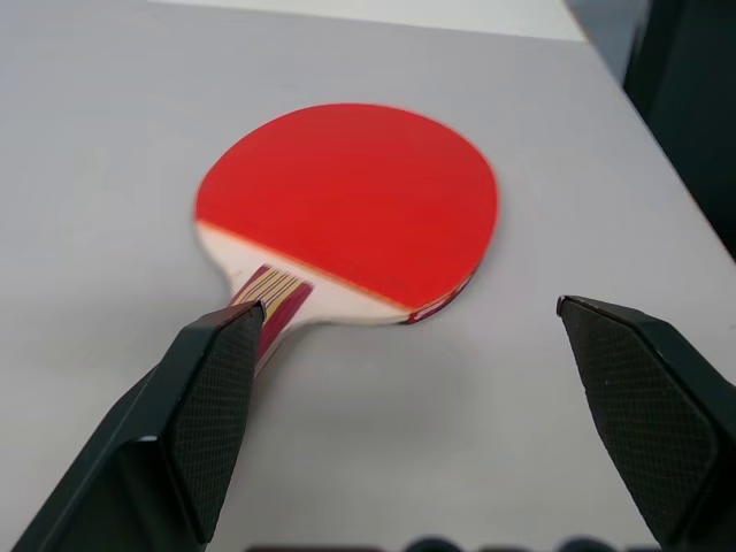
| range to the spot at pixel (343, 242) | 21.7 centimeters |
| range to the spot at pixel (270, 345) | 18.2 centimeters |
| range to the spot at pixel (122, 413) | 6.3 centimeters |
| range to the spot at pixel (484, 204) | 23.7 centimeters |
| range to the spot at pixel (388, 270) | 20.6 centimeters |
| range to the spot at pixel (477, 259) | 21.2 centimeters |
